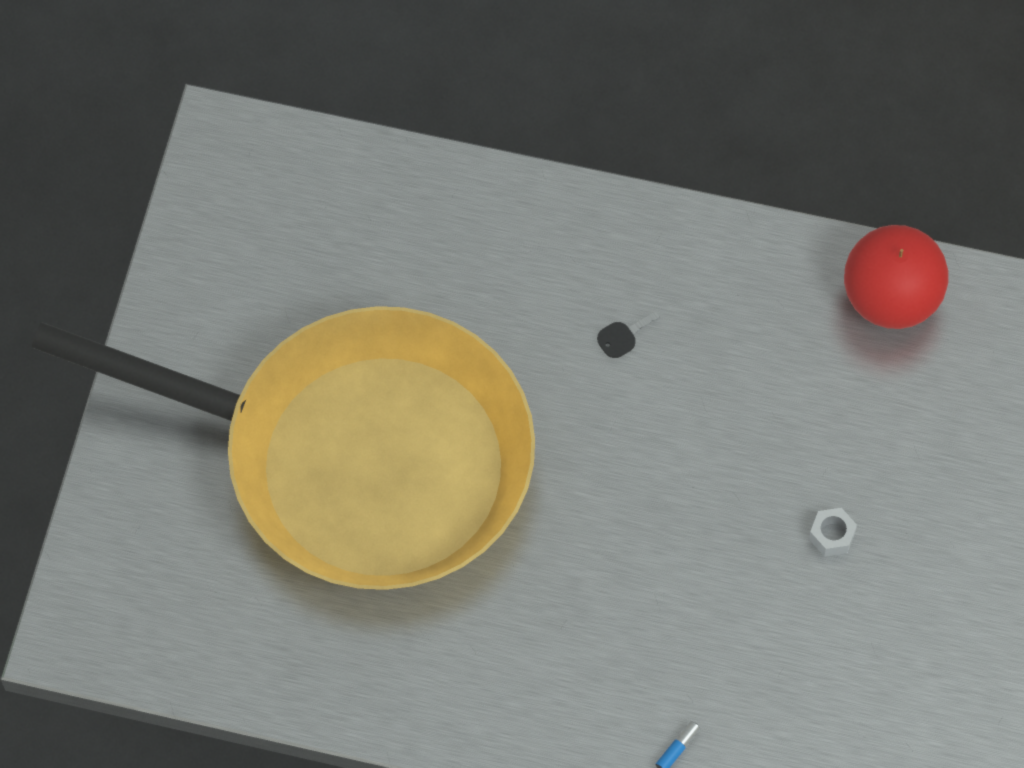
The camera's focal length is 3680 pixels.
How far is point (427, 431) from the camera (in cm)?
292.3
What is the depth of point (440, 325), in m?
2.920
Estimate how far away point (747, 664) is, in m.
2.847
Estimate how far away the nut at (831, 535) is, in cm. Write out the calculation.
Actual size ≈ 4.0 cm
Edge pixels: (824, 555), (841, 508)
Apparent size = √((841 - 824)² + (555 - 508)²) = 50 px
Distance from the camera = focal length · actual size / apparent size = 3680 · 4.0 / 50 = 294.4 cm
